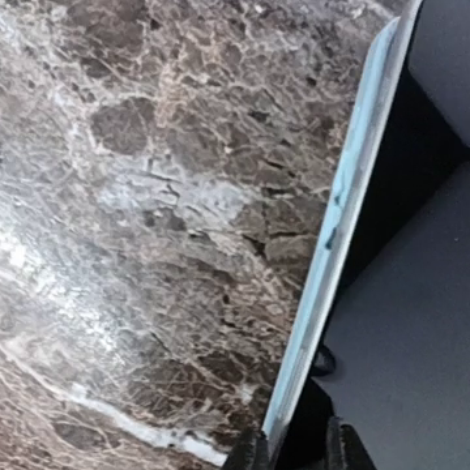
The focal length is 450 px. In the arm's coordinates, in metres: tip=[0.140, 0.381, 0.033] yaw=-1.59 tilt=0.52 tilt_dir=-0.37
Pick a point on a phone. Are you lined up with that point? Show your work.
Phone: at (419, 346)
Going straight down, the gripper lands at: (282, 412)
Gap right in the picture ≈ 0.032 m
Gap up in the picture ≈ 0.021 m
Picture right, in the arm's axes = (cos(yaw), sin(yaw)) = (cos(-1.59), sin(-1.59)) = (-0.019, -1.000)
Picture up, in the arm's axes = (-sin(yaw), cos(yaw)) = (1.000, -0.019)
Move = gap right × picture right + gap up × picture up = 0.032 × (-0.019, -1.000) + 0.021 × (1.000, -0.019) = (0.020, -0.032) m
New position = tip + move = (0.140, 0.381) + (0.020, -0.032) = (0.160, 0.349) m
Distance to move = √(0.020² + (-0.032)²) = 0.038 m
Lined up (within 0.02 m)? 0.038 ≥ 0.02, so no
